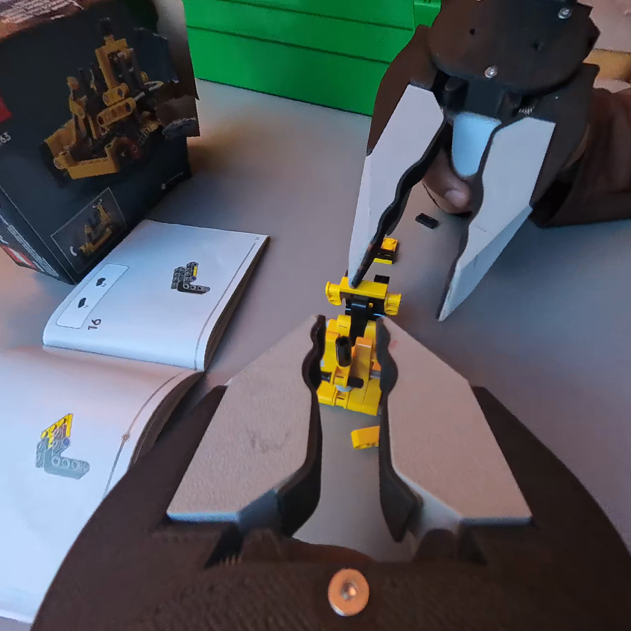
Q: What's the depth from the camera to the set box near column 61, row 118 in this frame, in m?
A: 0.218
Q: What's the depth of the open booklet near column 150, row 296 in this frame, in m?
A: 0.232
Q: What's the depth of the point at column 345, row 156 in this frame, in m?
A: 0.343
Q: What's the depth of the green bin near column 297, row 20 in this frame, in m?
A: 0.357
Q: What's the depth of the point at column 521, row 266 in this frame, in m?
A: 0.237
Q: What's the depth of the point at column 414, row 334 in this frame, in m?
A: 0.209
